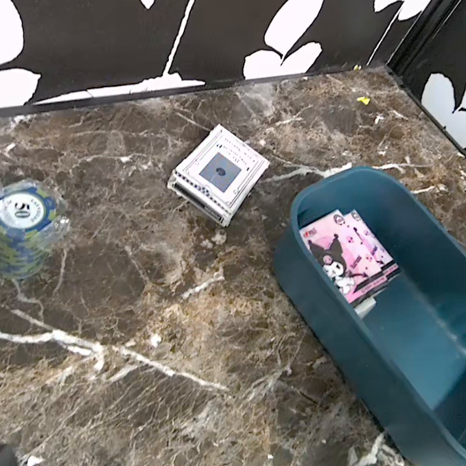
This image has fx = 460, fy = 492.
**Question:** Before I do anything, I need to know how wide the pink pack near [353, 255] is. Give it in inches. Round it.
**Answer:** 3in.

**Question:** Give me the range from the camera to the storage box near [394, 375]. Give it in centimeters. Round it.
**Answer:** 33cm.

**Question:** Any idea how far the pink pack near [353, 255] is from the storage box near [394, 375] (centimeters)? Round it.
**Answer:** 9cm.

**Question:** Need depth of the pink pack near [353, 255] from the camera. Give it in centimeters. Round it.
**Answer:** 38cm.

